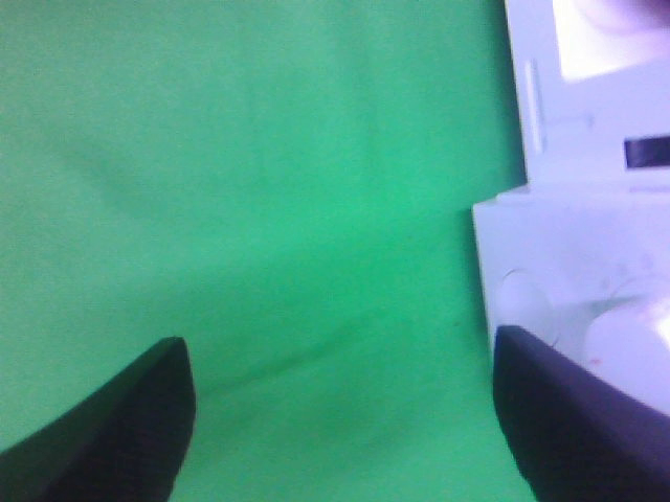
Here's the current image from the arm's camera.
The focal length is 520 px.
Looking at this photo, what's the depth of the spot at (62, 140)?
177 mm

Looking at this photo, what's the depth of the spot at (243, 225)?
206 mm

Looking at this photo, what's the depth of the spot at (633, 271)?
167 mm

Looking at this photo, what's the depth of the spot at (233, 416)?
213 mm

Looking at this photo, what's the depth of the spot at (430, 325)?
249 mm

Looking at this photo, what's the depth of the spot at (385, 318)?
238 mm

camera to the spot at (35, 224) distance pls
176 mm

